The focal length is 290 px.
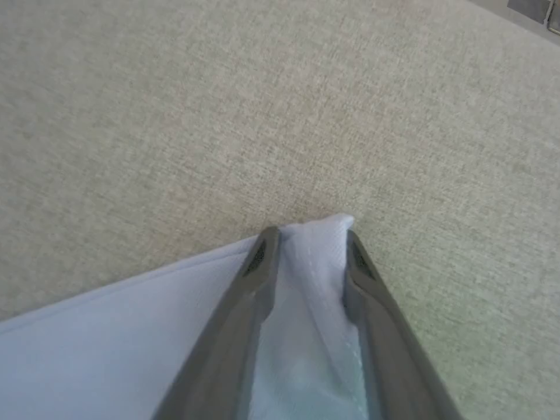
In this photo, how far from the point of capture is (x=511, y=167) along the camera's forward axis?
0.105m

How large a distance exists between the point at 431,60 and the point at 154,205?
4.74 inches

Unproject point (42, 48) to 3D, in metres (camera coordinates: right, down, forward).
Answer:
(-0.094, -0.064, 0.115)

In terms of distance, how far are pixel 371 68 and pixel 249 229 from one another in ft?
0.257

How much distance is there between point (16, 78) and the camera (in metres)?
0.114

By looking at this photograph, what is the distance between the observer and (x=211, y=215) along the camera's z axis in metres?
0.108

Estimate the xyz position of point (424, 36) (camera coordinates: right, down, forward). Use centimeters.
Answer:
(5.7, -6.9, 10.9)

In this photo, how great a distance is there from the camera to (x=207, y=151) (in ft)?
0.360

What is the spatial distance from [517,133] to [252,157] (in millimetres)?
104

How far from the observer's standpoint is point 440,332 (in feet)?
0.329

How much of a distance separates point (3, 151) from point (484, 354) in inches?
7.65

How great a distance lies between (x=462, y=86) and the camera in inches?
4.22

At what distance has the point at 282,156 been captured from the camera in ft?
0.357

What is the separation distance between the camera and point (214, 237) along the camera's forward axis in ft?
0.354

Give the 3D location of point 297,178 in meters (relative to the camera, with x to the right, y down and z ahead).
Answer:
(0.007, -0.012, 0.108)

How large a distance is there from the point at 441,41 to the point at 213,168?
0.335ft

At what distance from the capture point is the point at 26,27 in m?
0.115

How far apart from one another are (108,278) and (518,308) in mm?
151
